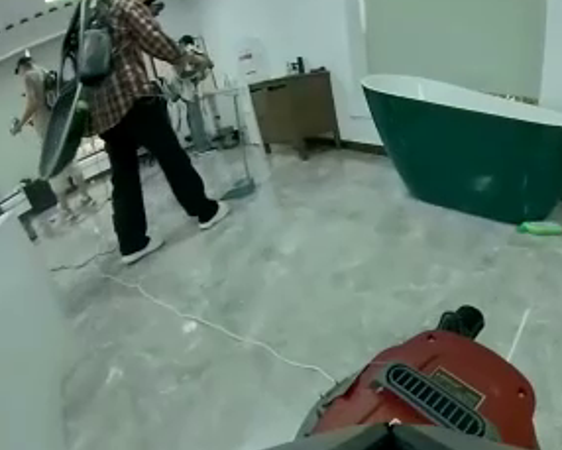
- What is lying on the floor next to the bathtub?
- A bright green object
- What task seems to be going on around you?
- It looks like people are working in a room with a bathtub, possibly cleaning it or setting it up.
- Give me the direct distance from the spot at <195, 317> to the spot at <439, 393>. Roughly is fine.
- 1.1 metres
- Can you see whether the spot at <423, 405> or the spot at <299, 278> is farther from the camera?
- The spot at <299, 278>
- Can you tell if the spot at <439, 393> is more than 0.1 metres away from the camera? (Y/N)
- Y
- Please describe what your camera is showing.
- A room with a grey floor holds a dark green bathtub with a white inside, a brown cabinet, a person in a plaid shirt and dark trousers, other people further back, and a red device with a black vent in the foreground.
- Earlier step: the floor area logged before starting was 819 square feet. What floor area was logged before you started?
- The logged floor area was 819 square feet.
